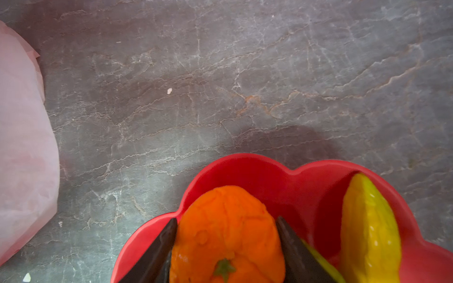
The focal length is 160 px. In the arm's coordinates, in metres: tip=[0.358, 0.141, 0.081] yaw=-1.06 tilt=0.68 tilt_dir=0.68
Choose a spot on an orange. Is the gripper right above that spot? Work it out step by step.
Orange: at (225, 235)
Where the gripper would land: (222, 228)
Error right in the picture ≈ 0.005 m
Error up in the picture ≈ 0.003 m
Picture right, in the arm's axes = (cos(yaw), sin(yaw)) = (cos(-1.06), sin(-1.06)) = (0.489, -0.872)
Picture up, in the arm's axes = (-sin(yaw), cos(yaw)) = (0.872, 0.489)
Move = error right · picture right + error up · picture up = 0.005 · (0.489, -0.872) + 0.003 · (0.872, 0.489) = (0.005, -0.003) m
Goal = tip + move = (0.358, 0.141) + (0.005, -0.003) = (0.363, 0.138) m
Length of the move = √(0.005² + (-0.003)²) = 0.006 m
Lined up (within 0.02 m)? 0.006 < 0.02, so yes
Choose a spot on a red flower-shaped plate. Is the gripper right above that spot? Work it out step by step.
Red flower-shaped plate: at (245, 166)
Where the gripper would land: (222, 228)
Error right in the picture ≈ 0.015 m
Error up in the picture ≈ 0.034 m
Picture right, in the arm's axes = (cos(yaw), sin(yaw)) = (cos(-1.06), sin(-1.06)) = (0.489, -0.872)
Picture up, in the arm's axes = (-sin(yaw), cos(yaw)) = (0.872, 0.489)
Move = error right · picture right + error up · picture up = 0.015 · (0.489, -0.872) + 0.034 · (0.872, 0.489) = (0.037, 0.004) m
Goal = tip + move = (0.358, 0.141) + (0.037, 0.004) = (0.395, 0.145) m
Length of the move = √(0.037² + 0.004²) = 0.037 m
Lined up (within 0.02 m)? 0.037 ≥ 0.02, so no
